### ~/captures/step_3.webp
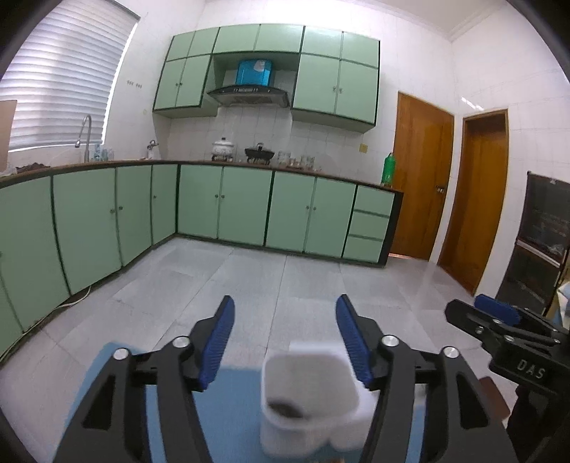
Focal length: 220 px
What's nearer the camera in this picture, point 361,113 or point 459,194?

Point 361,113

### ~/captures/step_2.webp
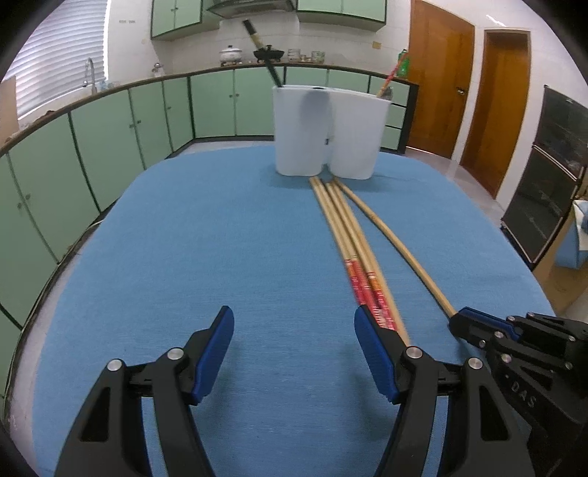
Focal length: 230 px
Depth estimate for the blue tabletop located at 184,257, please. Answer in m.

0.18 meters

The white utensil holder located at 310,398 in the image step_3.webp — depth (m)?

0.13 meters

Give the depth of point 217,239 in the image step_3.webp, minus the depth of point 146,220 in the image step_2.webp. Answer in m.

1.86 meters

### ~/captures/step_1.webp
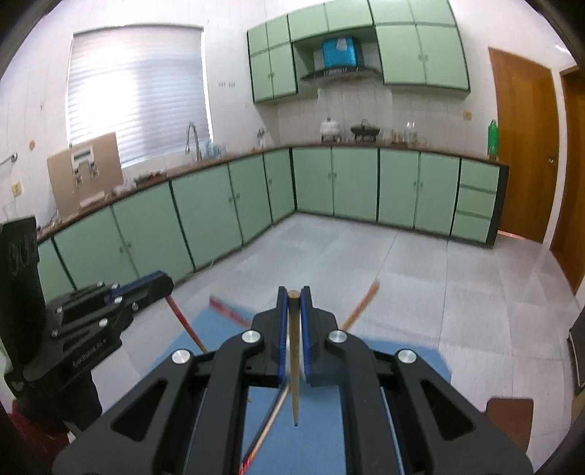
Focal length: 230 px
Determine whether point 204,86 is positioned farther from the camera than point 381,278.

Yep

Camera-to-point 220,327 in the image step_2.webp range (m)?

0.10 meters

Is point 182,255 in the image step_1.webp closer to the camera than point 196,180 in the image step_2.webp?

Nope

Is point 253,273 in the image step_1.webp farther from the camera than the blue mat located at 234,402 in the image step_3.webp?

Yep

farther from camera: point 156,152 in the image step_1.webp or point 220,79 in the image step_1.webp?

Point 220,79 in the image step_1.webp

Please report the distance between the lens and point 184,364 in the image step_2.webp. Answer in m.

0.07 meters

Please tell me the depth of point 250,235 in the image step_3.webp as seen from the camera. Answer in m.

2.03 meters

